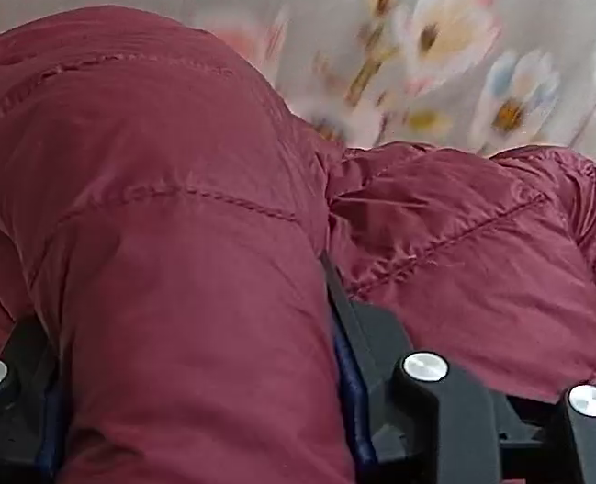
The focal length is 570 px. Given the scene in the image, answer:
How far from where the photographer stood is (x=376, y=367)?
80 mm

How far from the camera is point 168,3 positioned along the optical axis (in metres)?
0.48

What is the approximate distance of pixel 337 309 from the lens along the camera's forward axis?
3.62 inches

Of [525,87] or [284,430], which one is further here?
[525,87]

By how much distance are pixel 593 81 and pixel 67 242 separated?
877 mm

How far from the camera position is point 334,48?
23.16 inches

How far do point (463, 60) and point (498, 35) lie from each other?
6.4cm

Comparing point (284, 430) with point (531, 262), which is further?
point (531, 262)

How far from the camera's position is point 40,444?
6.4 cm

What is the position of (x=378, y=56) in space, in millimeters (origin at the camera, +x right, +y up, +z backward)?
(97, 208, -619)

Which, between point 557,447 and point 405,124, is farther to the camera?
point 405,124

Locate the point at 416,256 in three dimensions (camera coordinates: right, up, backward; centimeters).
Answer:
(3.0, -0.5, -14.4)

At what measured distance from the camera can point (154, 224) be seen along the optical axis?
0.08 meters

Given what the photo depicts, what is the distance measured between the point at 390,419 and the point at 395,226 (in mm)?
81

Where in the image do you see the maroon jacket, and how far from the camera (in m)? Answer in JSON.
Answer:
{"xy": [165, 253], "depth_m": 0.077}

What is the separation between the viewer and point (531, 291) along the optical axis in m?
0.14

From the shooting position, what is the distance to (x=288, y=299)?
0.08 m
